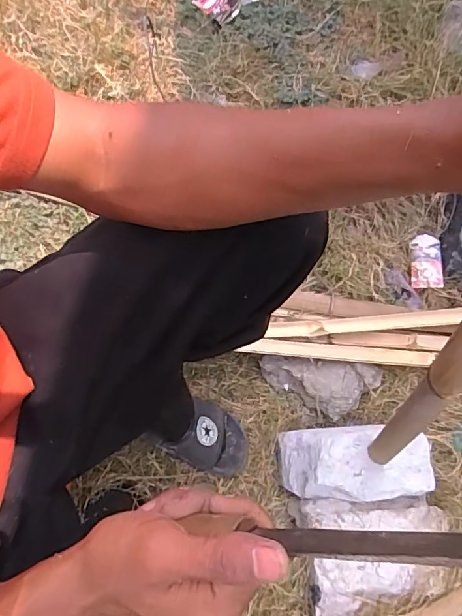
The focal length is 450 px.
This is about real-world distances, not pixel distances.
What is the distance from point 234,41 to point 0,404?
1017 mm

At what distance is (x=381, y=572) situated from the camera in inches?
22.67

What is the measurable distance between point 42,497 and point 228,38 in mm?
1065

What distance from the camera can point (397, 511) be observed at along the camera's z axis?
2.024 ft

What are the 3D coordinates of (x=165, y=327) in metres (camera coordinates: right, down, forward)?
(-0.053, 0.015, 0.359)

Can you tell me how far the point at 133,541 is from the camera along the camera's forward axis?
211 millimetres

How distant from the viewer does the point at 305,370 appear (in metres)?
0.732

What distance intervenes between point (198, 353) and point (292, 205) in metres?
0.276

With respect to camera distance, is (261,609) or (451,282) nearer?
(261,609)

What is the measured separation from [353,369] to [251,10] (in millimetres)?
943

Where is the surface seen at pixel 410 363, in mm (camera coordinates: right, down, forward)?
(290, 90, 726)

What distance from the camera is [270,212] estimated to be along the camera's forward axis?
0.841ft

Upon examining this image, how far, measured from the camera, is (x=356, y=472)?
598mm

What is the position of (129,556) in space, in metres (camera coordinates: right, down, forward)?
(-0.047, 0.116, 0.210)

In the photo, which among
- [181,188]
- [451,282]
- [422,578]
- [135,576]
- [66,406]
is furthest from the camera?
[451,282]

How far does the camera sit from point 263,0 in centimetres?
115.2

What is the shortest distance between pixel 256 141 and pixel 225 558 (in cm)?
20.2

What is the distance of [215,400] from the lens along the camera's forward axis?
76.7cm

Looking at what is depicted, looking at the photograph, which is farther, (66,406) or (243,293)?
(66,406)

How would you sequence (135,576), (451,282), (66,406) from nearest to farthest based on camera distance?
(135,576), (66,406), (451,282)

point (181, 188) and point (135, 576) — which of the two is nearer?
point (135, 576)

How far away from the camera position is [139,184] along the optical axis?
27.6 cm

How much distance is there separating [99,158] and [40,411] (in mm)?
227
